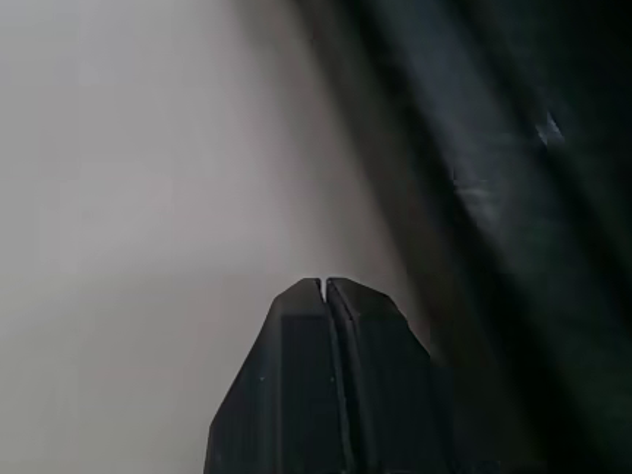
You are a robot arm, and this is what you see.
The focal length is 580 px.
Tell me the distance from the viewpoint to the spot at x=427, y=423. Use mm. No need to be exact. approx. 64mm
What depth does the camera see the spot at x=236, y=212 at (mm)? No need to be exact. approx. 121mm
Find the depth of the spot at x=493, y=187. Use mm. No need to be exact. approx. 94mm
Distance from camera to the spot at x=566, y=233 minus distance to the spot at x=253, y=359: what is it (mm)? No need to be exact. approx. 20mm
